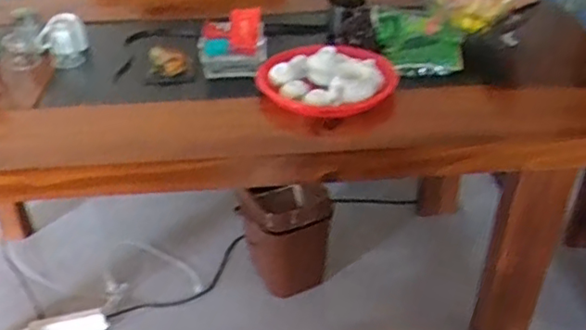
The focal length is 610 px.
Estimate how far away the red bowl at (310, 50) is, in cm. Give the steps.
Edge pixels: (254, 77), (397, 86)
Real size: about 26.0 cm
Size in the image = sqrt((397 - 254)^2 + (86 - 77)^2) = 143 px
Distance from the camera = focal length * real size / size in the image = 610 * 26.0 / 143 = 110.9 cm
